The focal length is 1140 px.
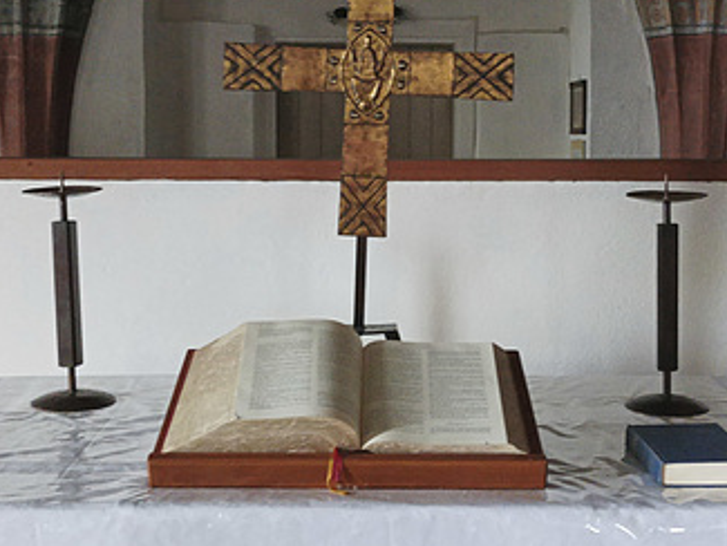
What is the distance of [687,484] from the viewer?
210 centimetres

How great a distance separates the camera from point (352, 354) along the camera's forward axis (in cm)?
239

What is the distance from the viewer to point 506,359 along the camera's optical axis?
248 cm

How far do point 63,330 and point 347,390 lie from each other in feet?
3.36

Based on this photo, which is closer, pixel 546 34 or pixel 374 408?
pixel 374 408

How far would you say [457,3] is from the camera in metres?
8.33

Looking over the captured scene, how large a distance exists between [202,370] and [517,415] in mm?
670

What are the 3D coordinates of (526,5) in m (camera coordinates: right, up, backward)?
(1.21, 1.98, -8.32)

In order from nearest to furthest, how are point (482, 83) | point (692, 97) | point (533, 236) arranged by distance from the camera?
point (482, 83)
point (533, 236)
point (692, 97)

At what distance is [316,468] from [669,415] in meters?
0.98

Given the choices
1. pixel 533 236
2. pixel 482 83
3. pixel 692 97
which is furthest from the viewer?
pixel 692 97

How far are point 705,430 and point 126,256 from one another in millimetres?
2037

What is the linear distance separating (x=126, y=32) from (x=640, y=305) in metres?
5.14

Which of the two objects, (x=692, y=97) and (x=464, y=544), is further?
(x=692, y=97)

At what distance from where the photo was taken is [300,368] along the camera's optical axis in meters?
2.27

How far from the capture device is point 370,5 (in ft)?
8.49

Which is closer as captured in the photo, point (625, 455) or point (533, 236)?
point (625, 455)

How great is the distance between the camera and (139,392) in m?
2.96

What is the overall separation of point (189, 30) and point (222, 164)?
492 centimetres

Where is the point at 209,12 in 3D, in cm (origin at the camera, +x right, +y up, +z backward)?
(-113, 191, -828)

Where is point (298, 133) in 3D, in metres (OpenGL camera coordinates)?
(-0.50, 1.07, -8.67)

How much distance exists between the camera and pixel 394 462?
2127 mm

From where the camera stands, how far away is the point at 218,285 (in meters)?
3.67
